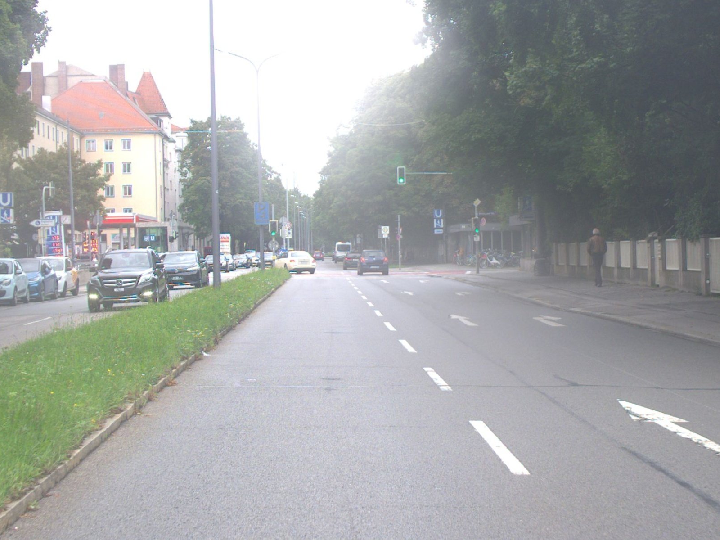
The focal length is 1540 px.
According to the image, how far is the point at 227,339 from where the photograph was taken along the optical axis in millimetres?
23756

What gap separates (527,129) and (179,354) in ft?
129

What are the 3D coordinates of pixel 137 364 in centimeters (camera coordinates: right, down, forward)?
(-219, 92, 1511)

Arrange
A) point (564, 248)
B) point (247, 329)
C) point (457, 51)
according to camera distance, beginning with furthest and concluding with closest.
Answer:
point (564, 248), point (457, 51), point (247, 329)

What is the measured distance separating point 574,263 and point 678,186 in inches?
654

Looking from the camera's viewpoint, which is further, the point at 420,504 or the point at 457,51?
the point at 457,51

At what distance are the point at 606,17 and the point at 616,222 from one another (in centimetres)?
2468

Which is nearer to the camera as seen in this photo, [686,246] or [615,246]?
[686,246]

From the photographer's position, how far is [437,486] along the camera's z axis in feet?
32.7

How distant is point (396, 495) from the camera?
9.67 m

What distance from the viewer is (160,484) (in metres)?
10.1

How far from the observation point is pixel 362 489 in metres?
9.79

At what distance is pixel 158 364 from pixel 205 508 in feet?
23.7

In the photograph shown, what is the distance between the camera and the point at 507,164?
180 feet

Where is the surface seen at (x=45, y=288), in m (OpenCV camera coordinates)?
(-11.02, 0.64, 53.85)

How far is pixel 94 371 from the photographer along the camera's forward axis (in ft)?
47.7

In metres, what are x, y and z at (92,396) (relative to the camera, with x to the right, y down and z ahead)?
(-2.14, 1.00, 12.34)

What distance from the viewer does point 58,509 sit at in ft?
29.5

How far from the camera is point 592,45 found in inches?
1549

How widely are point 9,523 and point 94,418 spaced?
3.05 metres

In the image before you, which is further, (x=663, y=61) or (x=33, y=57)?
(x=33, y=57)

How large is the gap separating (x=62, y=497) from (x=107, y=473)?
990mm

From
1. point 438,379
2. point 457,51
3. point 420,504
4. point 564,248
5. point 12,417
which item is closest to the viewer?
point 420,504
